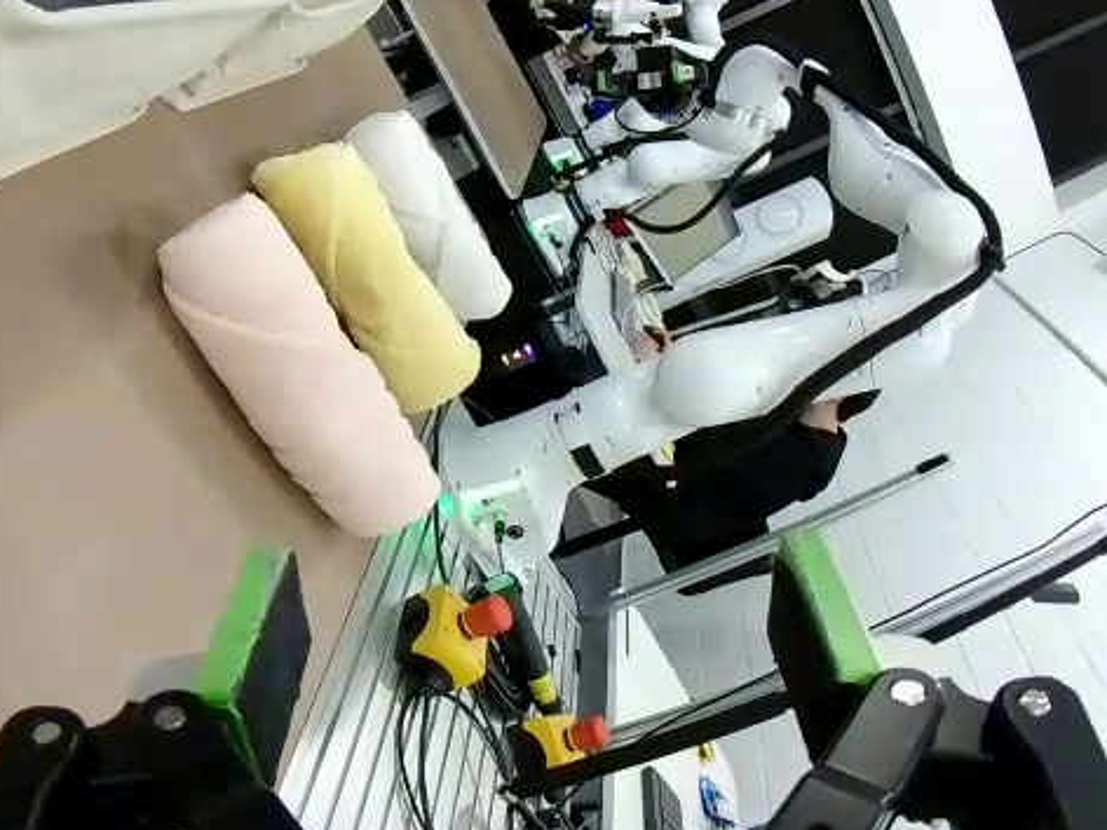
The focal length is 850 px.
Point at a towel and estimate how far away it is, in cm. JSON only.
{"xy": [242, 294], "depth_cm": 43.5}
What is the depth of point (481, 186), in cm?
205.4
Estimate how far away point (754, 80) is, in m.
1.129
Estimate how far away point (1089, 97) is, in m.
3.967
